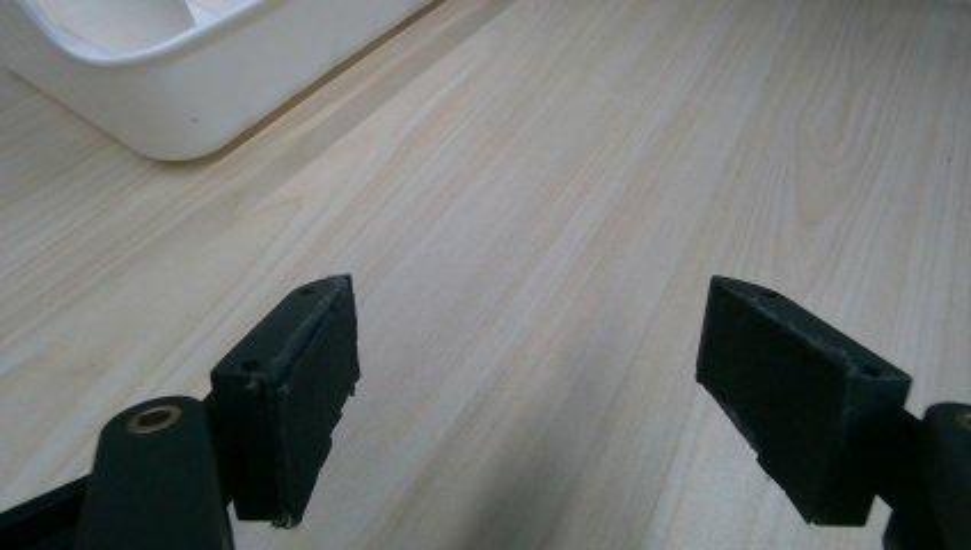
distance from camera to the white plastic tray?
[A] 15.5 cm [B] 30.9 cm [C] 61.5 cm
A
